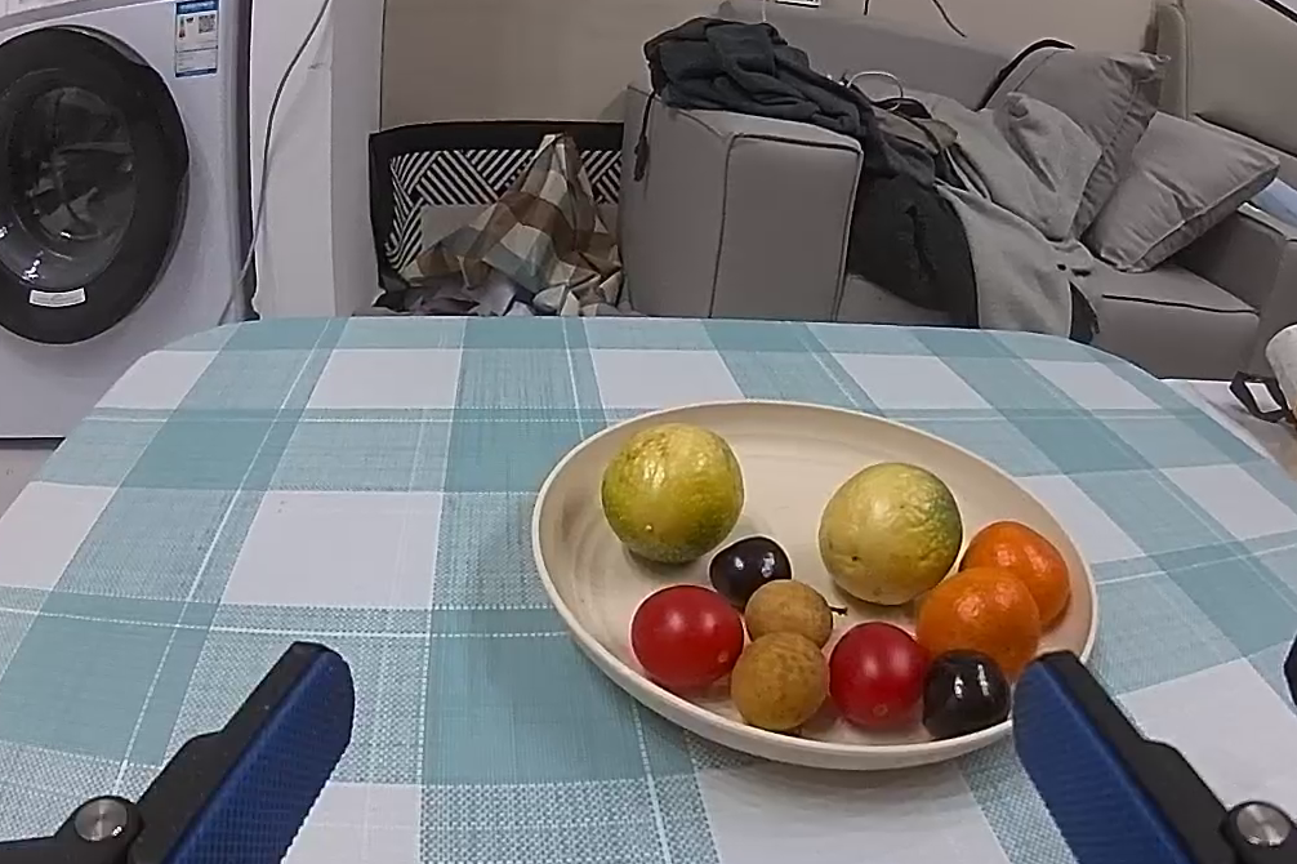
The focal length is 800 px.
Is the width of the yellow-green citrus above 1 inch?
A. No B. Yes
B
Quick one: depth of the yellow-green citrus?
A. 5 inches B. 10 inches
B
What distance is the cherry tomato from the camera at?
A. 2 inches B. 8 inches C. 4 inches
B
depth from camera for the cream plate
A. 13 inches B. 6 inches
A
Of the two, the checked tablecloth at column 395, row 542 and the tan longan, which is closest to the camera?
A. the checked tablecloth B. the tan longan
B
